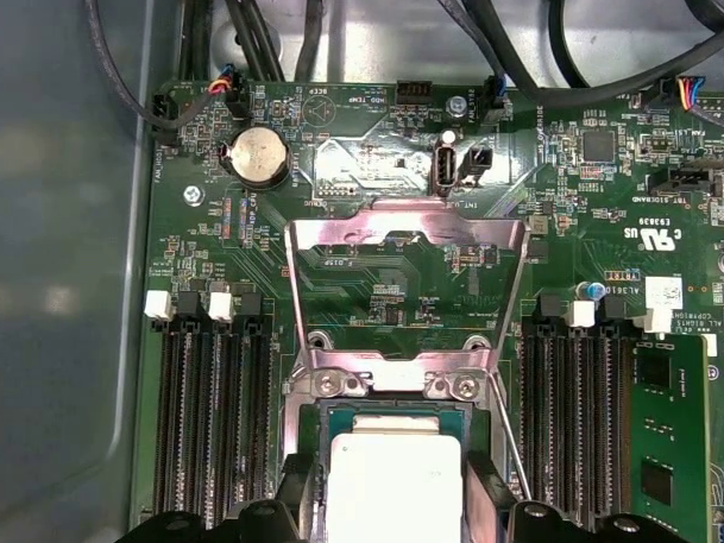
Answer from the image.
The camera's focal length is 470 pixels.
Length of the straight line joining the spot at (x=660, y=282) and the spot at (x=189, y=130), in cm? 17.8 cm
What's the distance between the spot at (x=656, y=370) and the spot at (x=358, y=463), in cm? 9.7 cm
How far does the camera sit from the spot at (x=656, y=370), in cm? 14.4 cm
Checking: how far is the spot at (x=684, y=165) from my camera right now, in cm? 16.7 cm
Guess how far the spot at (x=660, y=282) is from the lens. (Unit: cm) 16.6 cm
In this image, which is closer: the spot at (x=568, y=140) or the spot at (x=358, y=463)? the spot at (x=358, y=463)
The spot at (x=327, y=200) is less than 9 cm from camera, true? Return a boolean. false
